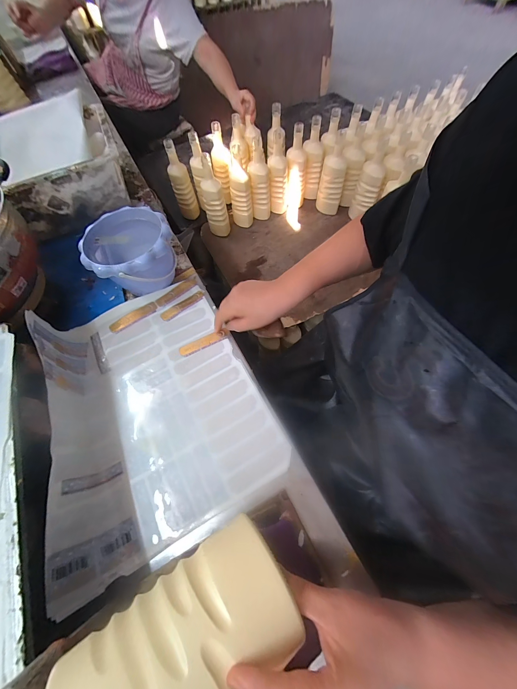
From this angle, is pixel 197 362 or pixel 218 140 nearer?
pixel 197 362

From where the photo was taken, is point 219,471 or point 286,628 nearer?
point 286,628

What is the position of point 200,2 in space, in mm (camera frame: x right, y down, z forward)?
(-359, -2112, 1526)

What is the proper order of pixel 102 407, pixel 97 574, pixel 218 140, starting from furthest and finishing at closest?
pixel 218 140 → pixel 102 407 → pixel 97 574

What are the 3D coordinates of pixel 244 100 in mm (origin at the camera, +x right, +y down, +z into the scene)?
(-53, -893, 905)

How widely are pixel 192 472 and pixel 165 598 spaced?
0.16 meters

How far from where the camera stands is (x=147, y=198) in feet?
2.16

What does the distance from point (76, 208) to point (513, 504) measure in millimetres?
832

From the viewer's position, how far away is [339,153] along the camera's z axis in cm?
82.4

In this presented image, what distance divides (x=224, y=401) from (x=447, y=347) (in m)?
0.30

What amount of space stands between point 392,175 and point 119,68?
1.28 meters

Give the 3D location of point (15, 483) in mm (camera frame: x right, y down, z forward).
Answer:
(-252, 144, 256)

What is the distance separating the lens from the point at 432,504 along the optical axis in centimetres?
21.0

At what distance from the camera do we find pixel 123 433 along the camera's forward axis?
396 mm

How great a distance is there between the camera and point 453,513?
200 mm

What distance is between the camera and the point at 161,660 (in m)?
0.18

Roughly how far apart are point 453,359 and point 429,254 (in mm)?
112

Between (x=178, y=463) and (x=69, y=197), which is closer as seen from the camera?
(x=178, y=463)

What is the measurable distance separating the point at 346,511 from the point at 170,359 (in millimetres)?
352

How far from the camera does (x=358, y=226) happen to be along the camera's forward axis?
0.37m

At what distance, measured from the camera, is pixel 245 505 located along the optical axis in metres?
0.33

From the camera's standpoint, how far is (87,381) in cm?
43.2

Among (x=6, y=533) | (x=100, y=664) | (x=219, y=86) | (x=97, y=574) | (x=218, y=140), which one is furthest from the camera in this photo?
(x=219, y=86)
